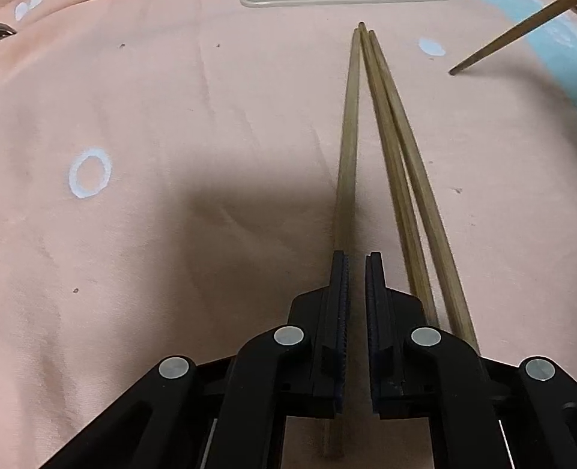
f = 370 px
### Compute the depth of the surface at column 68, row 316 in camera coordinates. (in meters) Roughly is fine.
around 0.13 meters

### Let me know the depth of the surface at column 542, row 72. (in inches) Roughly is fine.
around 8 inches

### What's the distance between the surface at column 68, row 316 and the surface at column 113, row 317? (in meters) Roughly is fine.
around 0.02 meters

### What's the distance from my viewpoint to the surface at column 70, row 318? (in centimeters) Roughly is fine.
around 13 centimeters

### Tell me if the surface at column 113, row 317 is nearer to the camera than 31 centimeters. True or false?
true

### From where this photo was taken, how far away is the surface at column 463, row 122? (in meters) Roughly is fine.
around 0.18 meters

